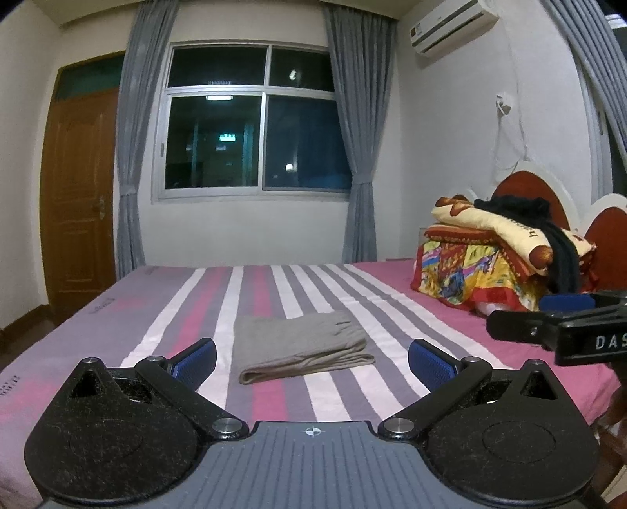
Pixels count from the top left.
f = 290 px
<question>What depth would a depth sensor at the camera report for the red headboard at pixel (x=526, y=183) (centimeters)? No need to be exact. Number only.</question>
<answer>103</answer>
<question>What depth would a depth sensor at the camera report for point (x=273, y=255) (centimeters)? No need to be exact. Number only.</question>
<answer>226</answer>
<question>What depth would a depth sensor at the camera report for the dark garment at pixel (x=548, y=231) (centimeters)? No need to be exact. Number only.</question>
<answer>72</answer>
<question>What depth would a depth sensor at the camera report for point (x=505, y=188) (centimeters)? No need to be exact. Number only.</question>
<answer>118</answer>
